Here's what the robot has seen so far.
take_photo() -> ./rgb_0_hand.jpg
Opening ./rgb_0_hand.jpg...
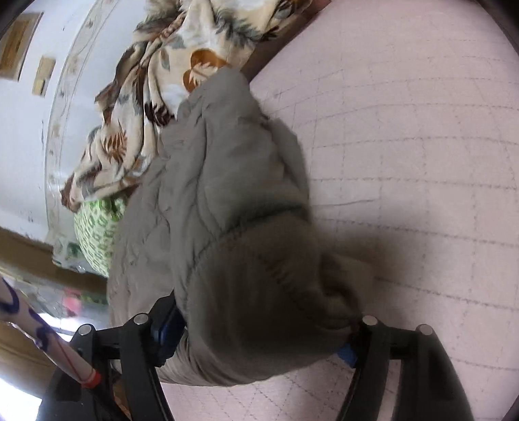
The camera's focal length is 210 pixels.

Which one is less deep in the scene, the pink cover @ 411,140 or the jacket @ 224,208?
I'd say the jacket.
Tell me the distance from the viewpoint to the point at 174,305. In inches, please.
Around 3.3 inches.
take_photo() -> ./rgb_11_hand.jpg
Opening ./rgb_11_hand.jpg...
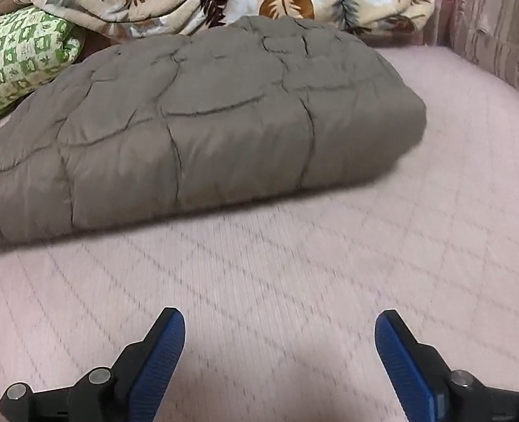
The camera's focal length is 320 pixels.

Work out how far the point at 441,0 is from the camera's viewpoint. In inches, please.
Somewhere near 21.0 inches.
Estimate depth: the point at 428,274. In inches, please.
About 7.9 inches.
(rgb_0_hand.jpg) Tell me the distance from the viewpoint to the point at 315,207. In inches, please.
About 6.8 inches from the camera.
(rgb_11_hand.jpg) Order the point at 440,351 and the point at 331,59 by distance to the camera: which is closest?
Should be the point at 440,351.
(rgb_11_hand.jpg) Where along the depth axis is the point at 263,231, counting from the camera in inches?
9.9 inches.
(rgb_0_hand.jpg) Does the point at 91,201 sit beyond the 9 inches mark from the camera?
Yep
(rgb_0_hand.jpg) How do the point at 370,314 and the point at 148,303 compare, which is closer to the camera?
Pretty sure it's the point at 370,314.
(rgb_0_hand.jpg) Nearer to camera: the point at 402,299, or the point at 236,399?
Closer: the point at 402,299
